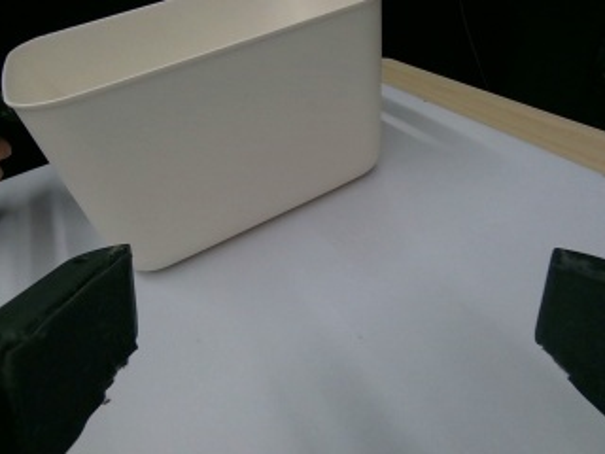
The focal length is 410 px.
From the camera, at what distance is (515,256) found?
28.6 centimetres

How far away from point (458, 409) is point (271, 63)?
0.227m

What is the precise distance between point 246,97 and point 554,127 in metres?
0.342

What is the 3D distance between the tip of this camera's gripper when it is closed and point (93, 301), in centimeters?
6.0

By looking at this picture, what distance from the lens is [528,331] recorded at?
243mm

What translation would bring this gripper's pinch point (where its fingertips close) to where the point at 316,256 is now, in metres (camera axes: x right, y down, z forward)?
(0.004, 0.016, 0.198)

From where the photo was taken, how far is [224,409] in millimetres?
232

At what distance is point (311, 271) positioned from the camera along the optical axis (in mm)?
300

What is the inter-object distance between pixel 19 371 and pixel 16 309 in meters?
0.012

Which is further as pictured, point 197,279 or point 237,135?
point 197,279

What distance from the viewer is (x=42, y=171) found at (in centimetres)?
47.1

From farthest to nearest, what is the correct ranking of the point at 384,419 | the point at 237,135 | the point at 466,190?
the point at 466,190 > the point at 237,135 > the point at 384,419

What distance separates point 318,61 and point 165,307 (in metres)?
0.202

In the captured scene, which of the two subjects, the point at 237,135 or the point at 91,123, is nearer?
the point at 91,123

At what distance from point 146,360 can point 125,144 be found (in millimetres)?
137

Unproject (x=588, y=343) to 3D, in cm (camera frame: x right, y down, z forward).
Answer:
(5.3, 2.1, 7.6)

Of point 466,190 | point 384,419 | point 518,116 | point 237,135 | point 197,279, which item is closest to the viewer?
point 384,419

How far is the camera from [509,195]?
0.332 m

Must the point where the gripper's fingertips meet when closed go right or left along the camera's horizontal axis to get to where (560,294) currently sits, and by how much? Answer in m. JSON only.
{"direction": "right", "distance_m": 0.044}

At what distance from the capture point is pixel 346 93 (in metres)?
0.301

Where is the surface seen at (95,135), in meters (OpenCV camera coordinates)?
(-0.117, -0.052, 0.230)

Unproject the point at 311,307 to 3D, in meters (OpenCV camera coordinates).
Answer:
(0.006, 0.054, 0.277)

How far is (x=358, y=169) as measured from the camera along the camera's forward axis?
13.90 inches

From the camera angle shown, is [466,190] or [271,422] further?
[466,190]

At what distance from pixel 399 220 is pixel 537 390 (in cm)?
15.1

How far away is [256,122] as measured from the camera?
27.5 cm

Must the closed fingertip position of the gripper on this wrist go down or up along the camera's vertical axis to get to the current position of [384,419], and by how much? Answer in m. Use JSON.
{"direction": "down", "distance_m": 0.094}
